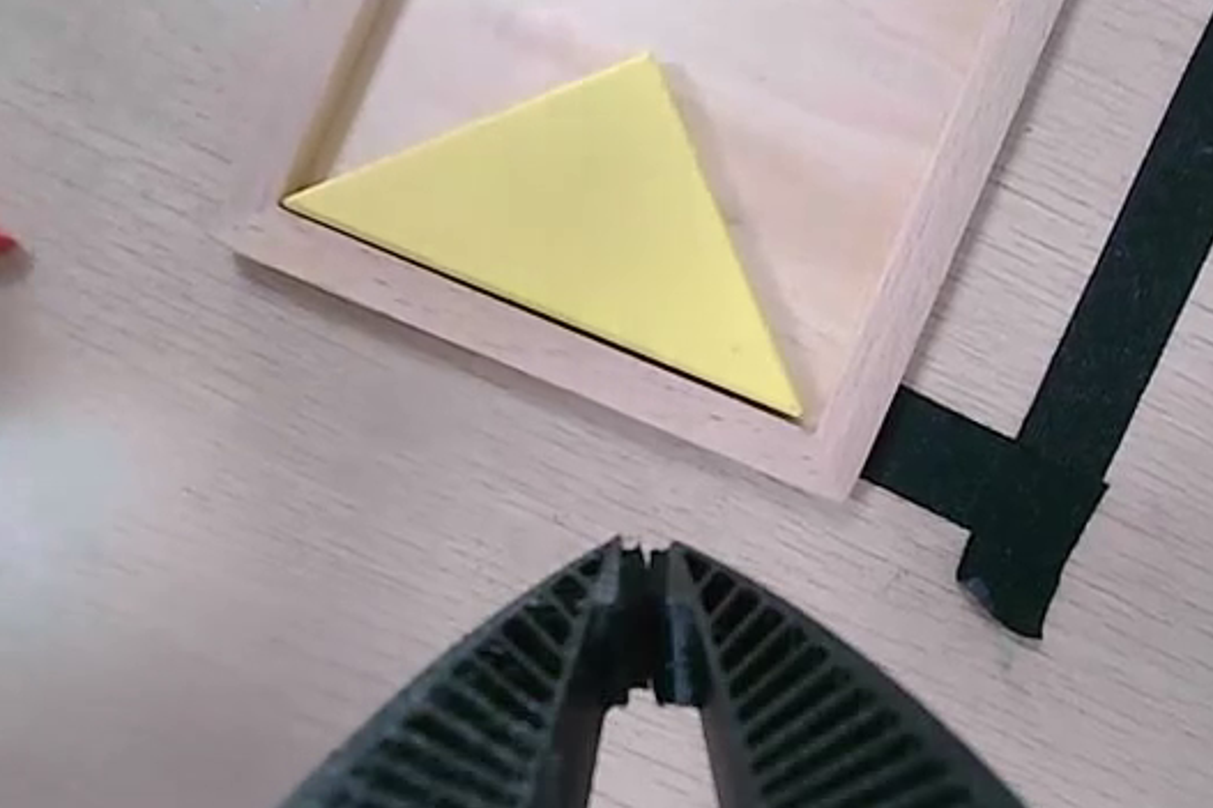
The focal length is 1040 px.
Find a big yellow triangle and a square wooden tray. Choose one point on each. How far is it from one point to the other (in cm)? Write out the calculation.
Big yellow triangle: at (569, 206), depth ~ 18.0 cm
Square wooden tray: at (845, 40), depth ~ 19.0 cm
Difference in the image plane ~ 5.8 cm
Depth difference = 19.0 - 18.0 = 1.0 cm
Total distance = sqrt(difference in the image plane**2 + depth difference**2) = sqrt(5.8**2 + 1.0**2) = 5.9 cm
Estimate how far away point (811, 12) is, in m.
0.19
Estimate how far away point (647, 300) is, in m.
0.18
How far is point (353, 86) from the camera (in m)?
0.18
